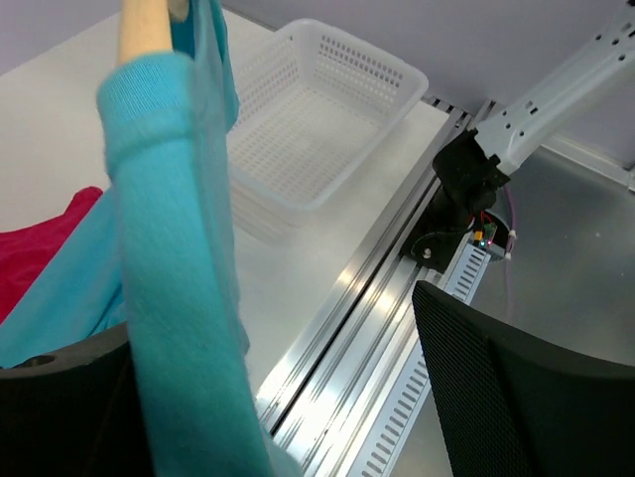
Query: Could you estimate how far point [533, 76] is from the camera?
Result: 26.6 in.
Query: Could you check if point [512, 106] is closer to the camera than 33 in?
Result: Yes.
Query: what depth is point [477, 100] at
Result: 30.1 in.
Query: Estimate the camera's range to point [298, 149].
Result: 25.3 in.
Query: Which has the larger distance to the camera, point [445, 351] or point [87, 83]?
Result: Point [87, 83].
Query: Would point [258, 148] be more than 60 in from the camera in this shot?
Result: No.
